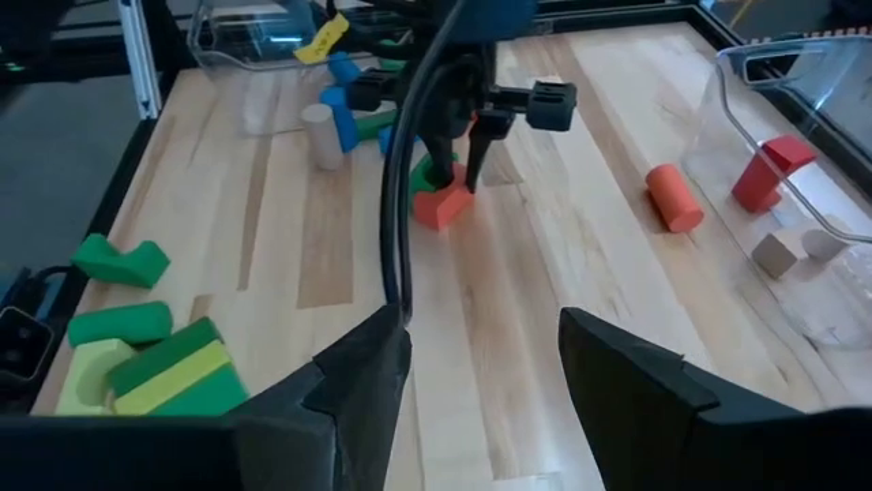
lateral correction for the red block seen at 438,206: Left.
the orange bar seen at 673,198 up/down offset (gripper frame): 4.0 cm down.
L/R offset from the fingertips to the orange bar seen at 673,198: 19.4 cm right.
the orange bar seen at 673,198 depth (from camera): 39.2 cm.
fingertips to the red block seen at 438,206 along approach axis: 27.9 cm.
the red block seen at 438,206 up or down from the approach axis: Down.
